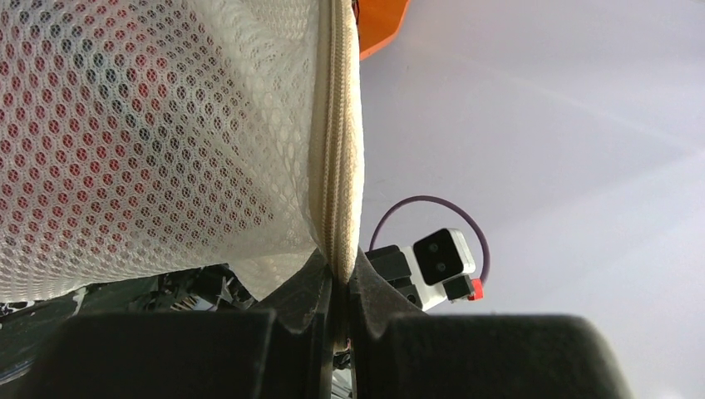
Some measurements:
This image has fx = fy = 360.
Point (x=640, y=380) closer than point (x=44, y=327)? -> No
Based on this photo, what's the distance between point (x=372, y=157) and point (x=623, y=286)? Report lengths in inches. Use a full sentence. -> The direct distance between point (x=372, y=157) and point (x=623, y=286) works out to 22.5 inches.
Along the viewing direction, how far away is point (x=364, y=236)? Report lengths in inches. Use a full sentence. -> The distance between the lens and point (x=364, y=236) is 32.1 inches.
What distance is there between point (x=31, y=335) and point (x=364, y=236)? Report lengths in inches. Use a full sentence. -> Point (x=31, y=335) and point (x=364, y=236) are 23.2 inches apart.
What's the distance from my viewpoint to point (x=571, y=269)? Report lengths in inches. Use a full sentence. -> Seen from the camera, point (x=571, y=269) lies at a depth of 28.7 inches.
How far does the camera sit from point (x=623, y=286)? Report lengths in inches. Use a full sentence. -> The camera sees point (x=623, y=286) at a depth of 27.9 inches.
